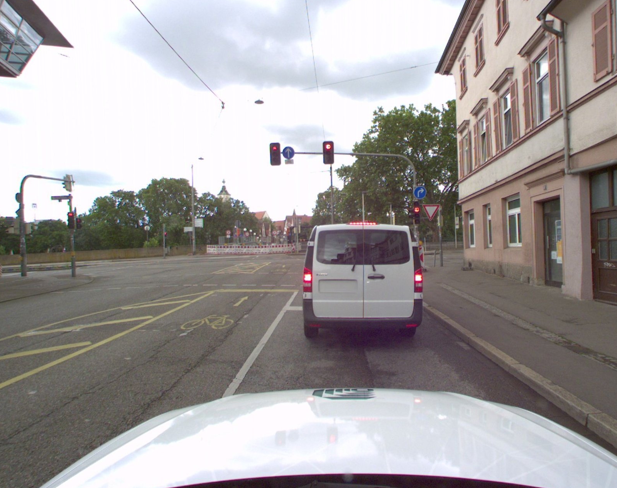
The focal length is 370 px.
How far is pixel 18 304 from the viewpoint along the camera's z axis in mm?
11664

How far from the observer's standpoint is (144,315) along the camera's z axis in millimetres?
8504

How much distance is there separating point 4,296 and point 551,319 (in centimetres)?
1636

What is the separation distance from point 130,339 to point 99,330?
1.12m

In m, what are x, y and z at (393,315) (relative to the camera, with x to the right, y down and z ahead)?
(1.29, 1.05, 5.49)

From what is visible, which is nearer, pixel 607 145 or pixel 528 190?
pixel 607 145

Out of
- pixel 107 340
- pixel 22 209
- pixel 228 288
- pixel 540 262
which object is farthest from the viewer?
pixel 22 209

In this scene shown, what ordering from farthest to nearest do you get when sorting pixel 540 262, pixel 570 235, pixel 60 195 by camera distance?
pixel 60 195 > pixel 540 262 > pixel 570 235

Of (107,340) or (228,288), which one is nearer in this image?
(107,340)

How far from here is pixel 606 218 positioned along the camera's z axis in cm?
797

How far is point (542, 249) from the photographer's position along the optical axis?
1073 centimetres

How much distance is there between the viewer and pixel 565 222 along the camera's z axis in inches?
360

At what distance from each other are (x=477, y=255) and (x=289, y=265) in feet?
35.4

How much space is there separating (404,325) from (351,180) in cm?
4077

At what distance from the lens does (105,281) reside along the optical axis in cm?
1770

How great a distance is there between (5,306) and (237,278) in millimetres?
7357

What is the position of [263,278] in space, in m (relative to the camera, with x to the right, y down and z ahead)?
(-1.80, 1.41, 15.97)

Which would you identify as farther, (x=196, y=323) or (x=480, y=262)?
(x=480, y=262)

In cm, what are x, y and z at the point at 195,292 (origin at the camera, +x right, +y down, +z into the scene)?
(-345, 148, 1197)

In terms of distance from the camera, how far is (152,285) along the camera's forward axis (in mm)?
14428

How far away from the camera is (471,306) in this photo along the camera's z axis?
822cm

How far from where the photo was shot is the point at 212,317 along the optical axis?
8.15 m

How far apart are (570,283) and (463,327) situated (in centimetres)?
482
